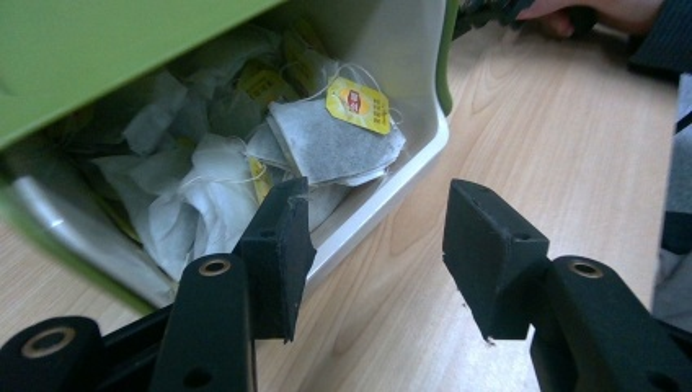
Nearer to camera: the green box lid at (98, 49), or the white box tray at (400, 164)?

the green box lid

Is the grey paper tea bags at (327, 147) nearer the camera than the spot at pixel (469, 164) is?

yes

Which of the spot at pixel (358, 151) and the spot at pixel (266, 262) is at the greater distance from the camera?

the spot at pixel (358, 151)

Given the spot at pixel (159, 15) and the shiny yellow paper tag at (356, 105), return the one farther from the camera.

the shiny yellow paper tag at (356, 105)

Identify the one closer to the camera: the spot at pixel (144, 33) or the spot at pixel (261, 84).

the spot at pixel (144, 33)

how far is the spot at pixel (266, 262) from the grey paper tea bags at (327, 147) in real life

3.4 in

Distance of the spot at pixel (661, 41) from the lens?

9.9 in

